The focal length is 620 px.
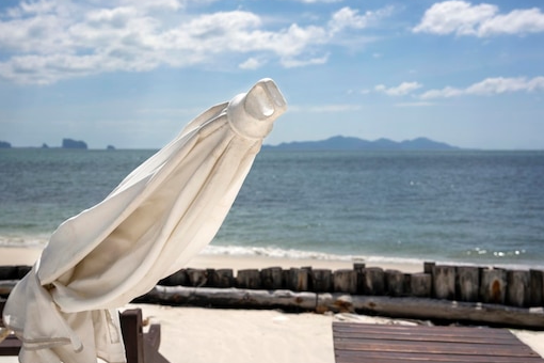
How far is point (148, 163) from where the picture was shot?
2962 millimetres

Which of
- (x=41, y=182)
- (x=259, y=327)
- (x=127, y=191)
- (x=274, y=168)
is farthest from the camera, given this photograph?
(x=274, y=168)

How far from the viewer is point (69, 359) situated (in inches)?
113

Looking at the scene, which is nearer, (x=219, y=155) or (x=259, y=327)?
(x=219, y=155)

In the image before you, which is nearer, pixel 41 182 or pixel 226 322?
pixel 226 322

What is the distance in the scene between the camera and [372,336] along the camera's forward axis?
4153 millimetres

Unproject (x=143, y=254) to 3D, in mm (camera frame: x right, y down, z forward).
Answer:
(-561, 319, 2707)

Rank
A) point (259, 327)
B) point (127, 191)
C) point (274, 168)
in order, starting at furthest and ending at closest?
point (274, 168)
point (259, 327)
point (127, 191)

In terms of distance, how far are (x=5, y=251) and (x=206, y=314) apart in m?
9.02

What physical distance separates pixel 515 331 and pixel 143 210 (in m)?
5.11

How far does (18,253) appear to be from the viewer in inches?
536

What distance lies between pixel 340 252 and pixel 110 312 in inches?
601

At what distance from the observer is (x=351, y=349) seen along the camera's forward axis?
3.88m

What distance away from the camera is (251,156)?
2.89m

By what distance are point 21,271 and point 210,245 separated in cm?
1077

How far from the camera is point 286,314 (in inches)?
272

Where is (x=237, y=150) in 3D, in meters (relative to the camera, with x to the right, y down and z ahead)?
(-0.15, -0.14, 2.76)

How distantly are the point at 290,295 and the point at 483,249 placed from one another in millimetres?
13710

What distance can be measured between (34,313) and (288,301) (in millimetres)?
4544

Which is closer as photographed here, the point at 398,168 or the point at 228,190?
the point at 228,190

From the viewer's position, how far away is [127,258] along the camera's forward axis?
2.73 m

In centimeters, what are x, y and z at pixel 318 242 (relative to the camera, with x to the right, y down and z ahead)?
(147, 195, 1990)

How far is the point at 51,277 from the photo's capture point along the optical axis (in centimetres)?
275
